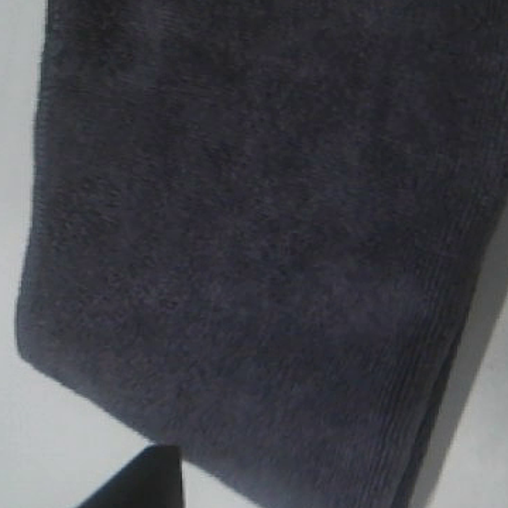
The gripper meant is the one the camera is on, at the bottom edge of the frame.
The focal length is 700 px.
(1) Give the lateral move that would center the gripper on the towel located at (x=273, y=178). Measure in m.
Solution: About 0.018 m to the left.
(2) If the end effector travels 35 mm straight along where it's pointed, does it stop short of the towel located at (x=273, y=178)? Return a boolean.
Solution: true
